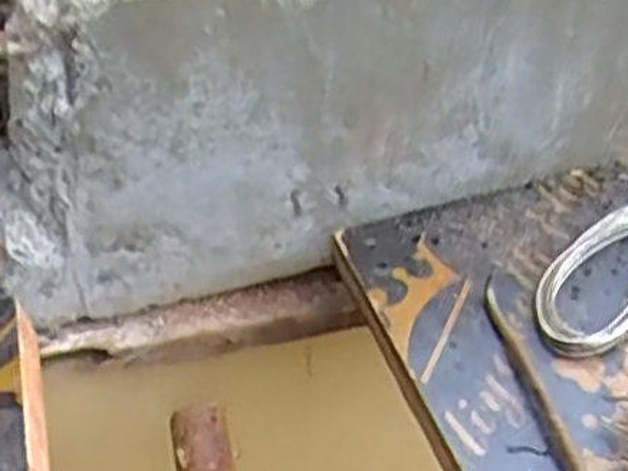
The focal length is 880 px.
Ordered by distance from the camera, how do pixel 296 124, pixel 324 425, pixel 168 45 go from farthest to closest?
pixel 324 425, pixel 296 124, pixel 168 45

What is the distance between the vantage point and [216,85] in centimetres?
66.3

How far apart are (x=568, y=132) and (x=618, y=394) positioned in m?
0.28

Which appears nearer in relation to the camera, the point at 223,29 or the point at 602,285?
the point at 223,29

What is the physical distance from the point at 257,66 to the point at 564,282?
304 millimetres

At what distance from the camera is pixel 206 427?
29.64 inches

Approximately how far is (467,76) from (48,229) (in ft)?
1.18

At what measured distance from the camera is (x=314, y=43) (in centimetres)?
67.0

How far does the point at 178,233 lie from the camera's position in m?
0.74

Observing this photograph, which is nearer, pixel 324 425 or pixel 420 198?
pixel 420 198

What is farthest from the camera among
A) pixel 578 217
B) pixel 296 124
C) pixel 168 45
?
pixel 578 217

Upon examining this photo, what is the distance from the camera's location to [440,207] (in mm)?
793

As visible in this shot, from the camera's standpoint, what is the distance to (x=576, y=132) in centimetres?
81.3

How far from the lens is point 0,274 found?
729 mm

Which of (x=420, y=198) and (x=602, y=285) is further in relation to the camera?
(x=420, y=198)

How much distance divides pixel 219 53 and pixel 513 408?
33.5 cm

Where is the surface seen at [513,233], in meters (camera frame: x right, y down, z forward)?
(0.174, -0.002, 0.763)

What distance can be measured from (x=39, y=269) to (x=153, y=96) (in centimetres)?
18.0

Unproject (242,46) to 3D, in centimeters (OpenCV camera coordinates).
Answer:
(-5.2, -13.9, 65.3)

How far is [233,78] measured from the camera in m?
0.67

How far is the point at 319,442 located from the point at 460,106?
107.5cm

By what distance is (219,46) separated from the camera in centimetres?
64.5

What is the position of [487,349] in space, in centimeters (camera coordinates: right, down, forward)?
(13.3, 8.8, 67.2)
